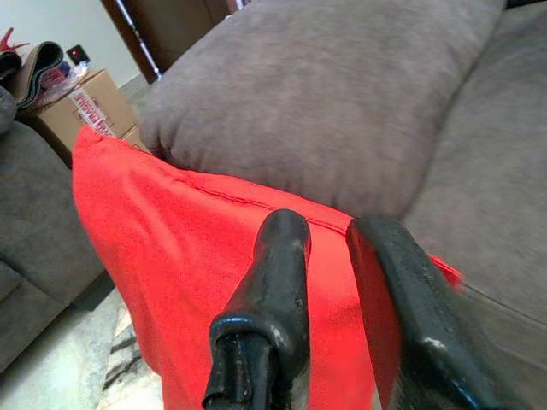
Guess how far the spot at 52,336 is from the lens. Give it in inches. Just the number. 34.4
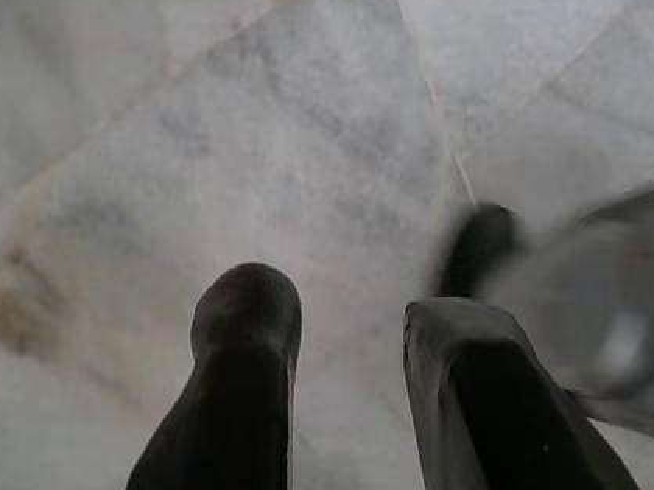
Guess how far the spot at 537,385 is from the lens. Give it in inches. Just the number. 2.7
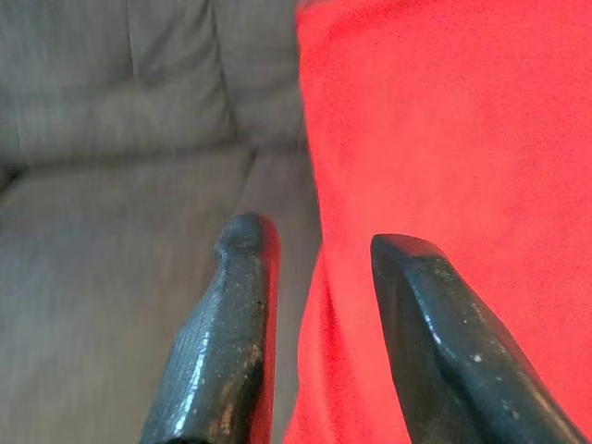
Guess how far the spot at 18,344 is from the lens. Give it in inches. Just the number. 17.3
